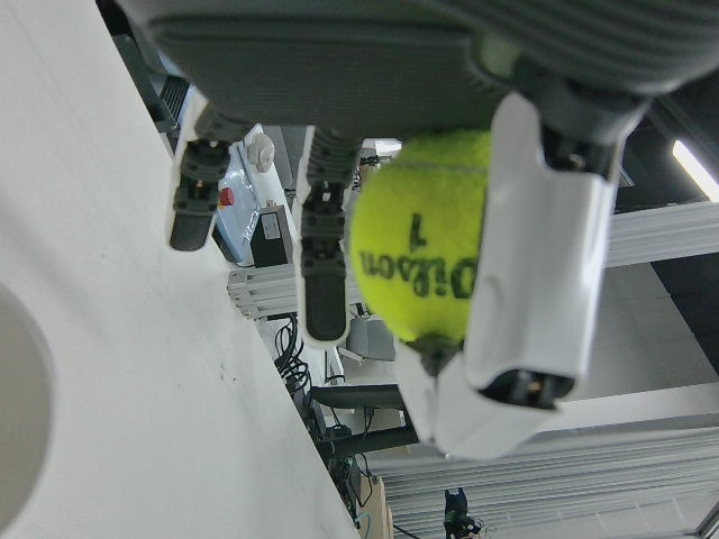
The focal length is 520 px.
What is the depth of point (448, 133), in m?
0.11
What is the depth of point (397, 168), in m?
0.11
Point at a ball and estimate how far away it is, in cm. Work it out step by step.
Pixel: (427, 235)
Edges: (401, 343), (427, 137)
Size in pixels = sqrt((427 - 401)^2 + (343 - 137)^2) = 208 px
True size: about 4.7 cm
Distance from the camera = focal length * true size / size in pixels = 520 * 4.7 / 208 = 11.8 cm
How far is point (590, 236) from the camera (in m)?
0.08
